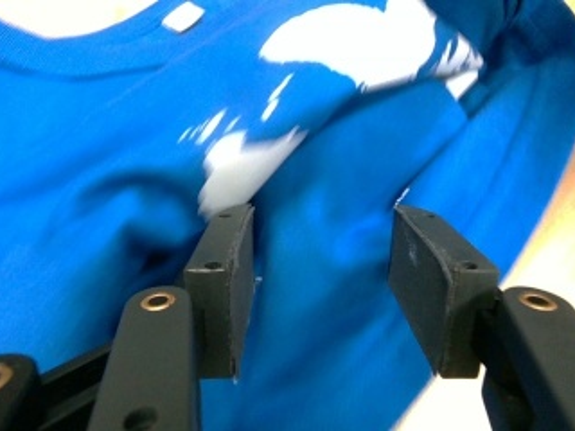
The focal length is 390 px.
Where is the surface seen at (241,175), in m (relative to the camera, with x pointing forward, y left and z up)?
(0.105, 0.012, 0.011)

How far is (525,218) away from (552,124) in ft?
0.144

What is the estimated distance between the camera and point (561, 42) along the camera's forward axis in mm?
155

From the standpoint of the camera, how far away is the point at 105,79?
0.147m

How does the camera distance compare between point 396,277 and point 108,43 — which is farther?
point 108,43

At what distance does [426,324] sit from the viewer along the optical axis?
0.081 m

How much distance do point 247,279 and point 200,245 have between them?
0.015 meters

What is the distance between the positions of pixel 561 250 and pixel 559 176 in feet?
0.088

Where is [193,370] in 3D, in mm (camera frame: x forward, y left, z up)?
(54, 13, -22)

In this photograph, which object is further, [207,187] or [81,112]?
[81,112]

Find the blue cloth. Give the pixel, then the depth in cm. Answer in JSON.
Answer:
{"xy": [65, 180], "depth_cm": 10.7}

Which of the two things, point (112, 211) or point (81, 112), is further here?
point (81, 112)

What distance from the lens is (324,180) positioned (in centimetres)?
11.6

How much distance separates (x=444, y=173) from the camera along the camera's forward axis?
5.07 inches

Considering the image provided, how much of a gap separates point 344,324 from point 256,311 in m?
0.024

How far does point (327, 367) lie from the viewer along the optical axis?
99 mm

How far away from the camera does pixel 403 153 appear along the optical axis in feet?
0.405

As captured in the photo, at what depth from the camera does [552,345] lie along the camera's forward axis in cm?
5.6
